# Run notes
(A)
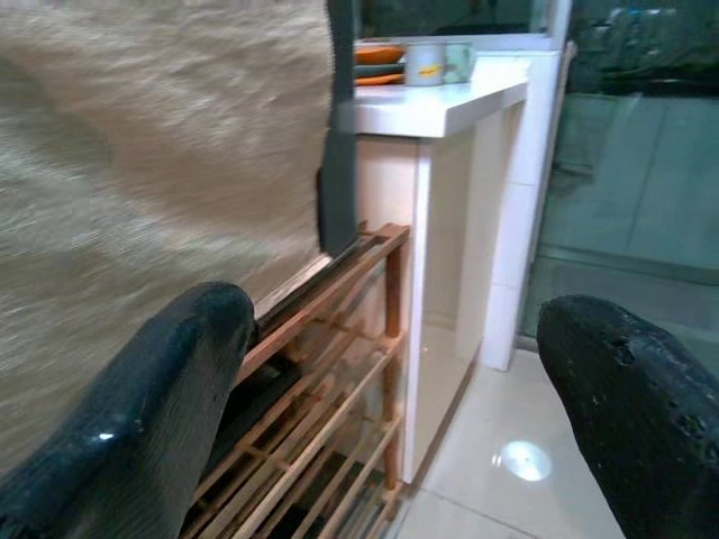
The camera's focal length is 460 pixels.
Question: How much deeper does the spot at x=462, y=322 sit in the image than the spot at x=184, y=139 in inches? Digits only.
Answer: 27.6

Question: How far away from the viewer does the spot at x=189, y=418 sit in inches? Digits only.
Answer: 2.8

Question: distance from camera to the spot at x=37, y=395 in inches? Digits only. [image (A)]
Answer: 9.7

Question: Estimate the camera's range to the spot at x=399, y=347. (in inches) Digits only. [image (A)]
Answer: 29.5

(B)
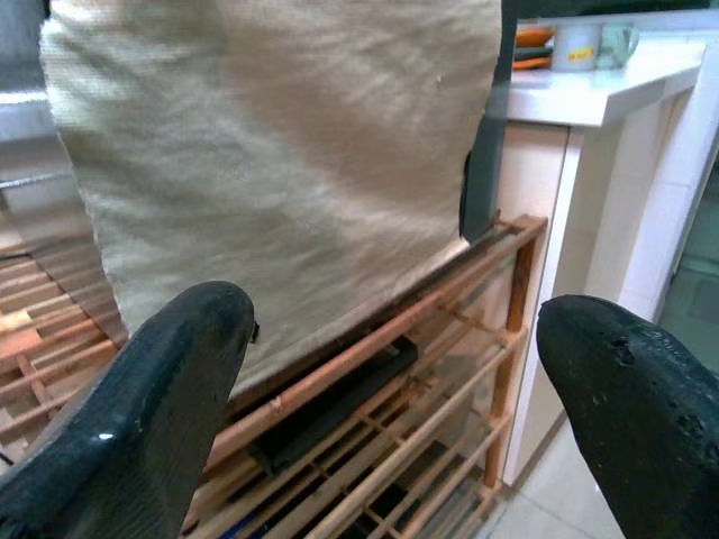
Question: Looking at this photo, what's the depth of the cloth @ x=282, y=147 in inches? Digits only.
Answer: 10.8

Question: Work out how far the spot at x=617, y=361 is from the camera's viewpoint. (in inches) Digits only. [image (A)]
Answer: 2.9

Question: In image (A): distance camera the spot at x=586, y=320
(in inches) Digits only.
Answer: 3.2

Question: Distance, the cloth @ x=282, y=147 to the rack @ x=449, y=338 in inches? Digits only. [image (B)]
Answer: 19.7

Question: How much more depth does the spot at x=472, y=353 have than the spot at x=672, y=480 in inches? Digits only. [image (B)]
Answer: 25.1

